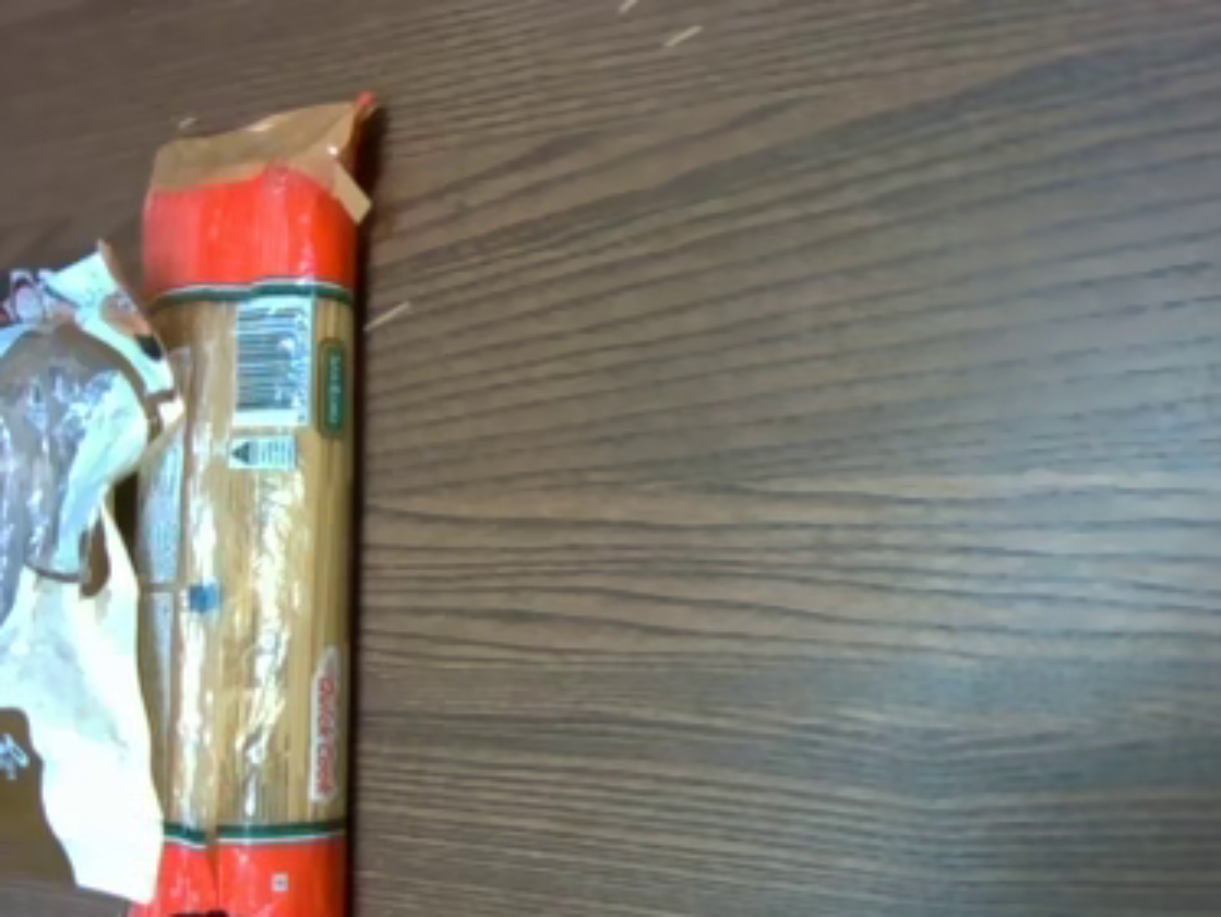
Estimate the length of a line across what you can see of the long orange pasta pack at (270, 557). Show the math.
Real size ≈ 7.6 cm
Endpoints: (139, 554), (355, 560)
Apparent size = √((355 - 139)² + (560 - 554)²) = 216 px
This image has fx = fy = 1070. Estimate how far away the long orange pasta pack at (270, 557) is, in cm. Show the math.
Depth = focal length × real size / apparent size = 1070 × 7.6 / 216 = 37.6 cm
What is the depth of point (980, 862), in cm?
29.8
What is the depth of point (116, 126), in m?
0.42
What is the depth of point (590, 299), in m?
0.35
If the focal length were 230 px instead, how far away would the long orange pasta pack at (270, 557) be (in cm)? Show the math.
Depth = focal length × real size / apparent size = 230 × 7.6 / 216 = 8.1 cm
